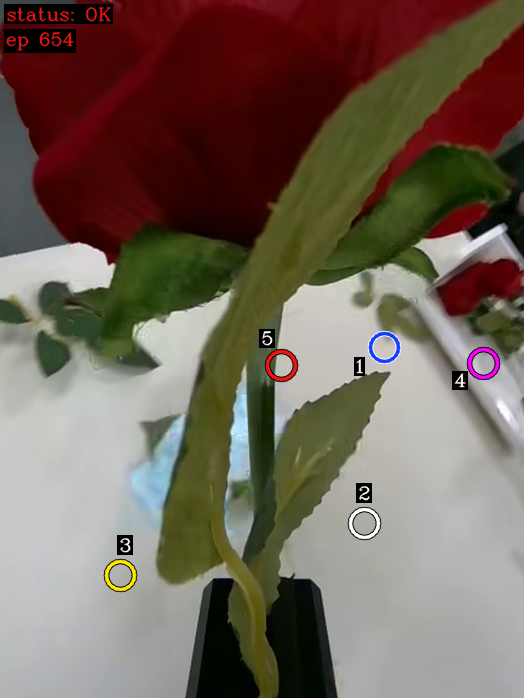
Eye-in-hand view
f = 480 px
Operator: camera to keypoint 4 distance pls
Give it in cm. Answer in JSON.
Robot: {"result_cm": 84.5}
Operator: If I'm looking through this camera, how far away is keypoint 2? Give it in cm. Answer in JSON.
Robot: {"result_cm": 53.4}
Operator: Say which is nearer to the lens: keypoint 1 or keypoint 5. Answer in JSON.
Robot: {"result": "keypoint 5"}
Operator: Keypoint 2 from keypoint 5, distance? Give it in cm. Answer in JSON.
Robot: {"result_cm": 20.4}
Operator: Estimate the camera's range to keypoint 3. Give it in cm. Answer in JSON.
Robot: {"result_cm": 36.8}
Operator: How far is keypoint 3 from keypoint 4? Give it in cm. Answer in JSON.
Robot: {"result_cm": 71.3}
